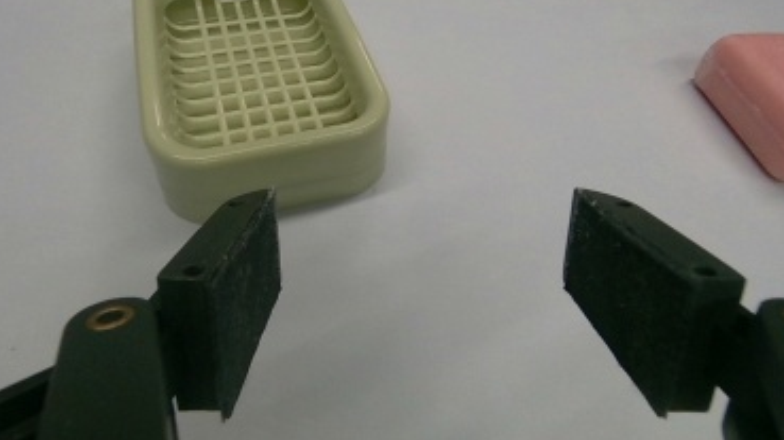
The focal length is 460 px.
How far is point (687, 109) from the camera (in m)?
0.23
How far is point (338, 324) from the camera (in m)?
0.15
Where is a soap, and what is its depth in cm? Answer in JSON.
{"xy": [770, 98], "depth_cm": 20.4}
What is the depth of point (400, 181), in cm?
18.6
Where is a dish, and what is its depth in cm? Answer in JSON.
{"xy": [258, 75], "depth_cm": 19.1}
